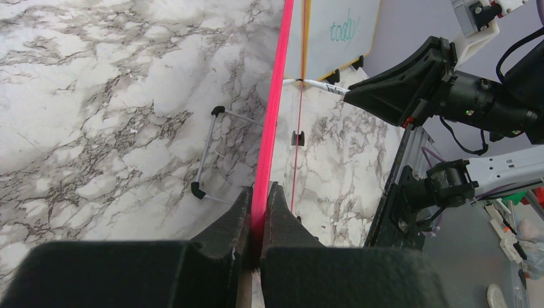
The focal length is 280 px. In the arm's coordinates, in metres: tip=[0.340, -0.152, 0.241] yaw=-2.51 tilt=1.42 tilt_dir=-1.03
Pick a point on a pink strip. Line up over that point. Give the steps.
Pink strip: pixel (259, 196)
Where the gripper would land: (163, 257)
Gap right in the picture ~ -0.016 m, after correcting for the viewing angle (in raw pixels, the point is right of the landing spot)
Gap up in the picture ~ -0.015 m, after correcting for the viewing angle (in raw pixels, the point is above the landing spot)
Picture right, in the arm's axes = (cos(yaw), sin(yaw)) = (cos(-2.51), sin(-2.51)) = (-0.807, -0.590)
Picture up, in the arm's axes = (-sin(yaw), cos(yaw)) = (0.590, -0.807)
Move = gap right * picture right + gap up * picture up = -0.016 * (-0.807, -0.590) + (-0.015) * (0.590, -0.807) = (0.004, 0.022) m
Target = tip + move = (0.340, -0.152) + (0.004, 0.022) = (0.344, -0.130) m
Distance to move = sqrt(0.004**2 + 0.022**2) = 0.022 m
Lined up before moving (within 0.02 m)? 0.022 >= 0.02, so no
